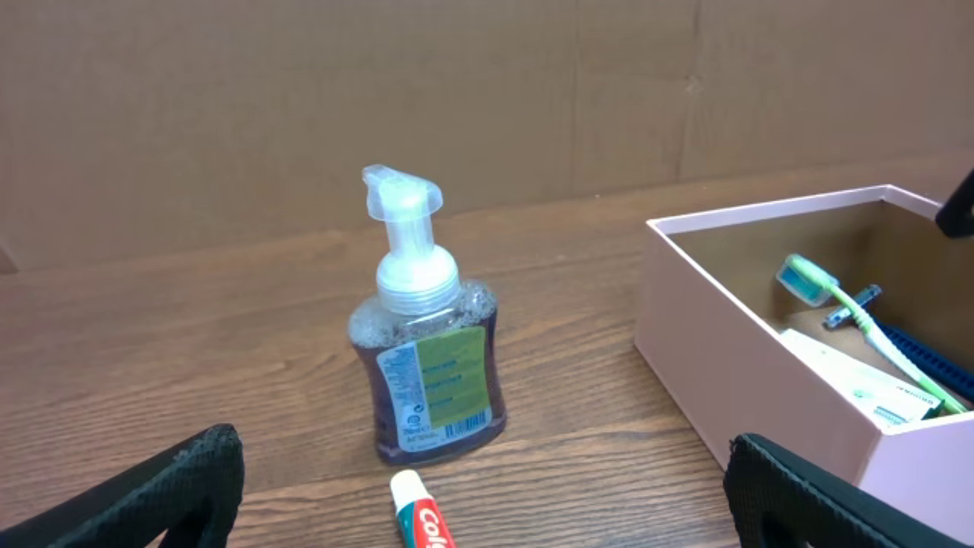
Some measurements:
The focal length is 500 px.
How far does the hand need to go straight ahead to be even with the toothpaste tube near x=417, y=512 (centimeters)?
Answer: ~9.9 centimeters.
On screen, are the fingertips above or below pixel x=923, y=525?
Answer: Above.
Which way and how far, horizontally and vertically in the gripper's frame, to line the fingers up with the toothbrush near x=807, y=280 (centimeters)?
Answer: Right 22.6 centimeters; down 8.5 centimeters.
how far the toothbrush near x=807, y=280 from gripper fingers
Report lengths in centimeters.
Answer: ~34.2 centimeters.
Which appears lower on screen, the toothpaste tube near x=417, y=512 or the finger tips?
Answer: The toothpaste tube near x=417, y=512.
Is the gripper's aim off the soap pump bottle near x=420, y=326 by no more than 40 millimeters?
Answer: No.
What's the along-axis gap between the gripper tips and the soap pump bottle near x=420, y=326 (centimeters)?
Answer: ~14.4 centimeters.
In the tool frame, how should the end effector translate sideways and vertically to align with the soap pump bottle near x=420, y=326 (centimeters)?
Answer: Left 3.4 centimeters; down 6.2 centimeters.
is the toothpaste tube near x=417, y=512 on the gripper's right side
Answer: No.
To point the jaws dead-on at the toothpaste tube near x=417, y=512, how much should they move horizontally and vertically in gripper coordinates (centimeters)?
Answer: Left 3.5 centimeters; down 14.3 centimeters.
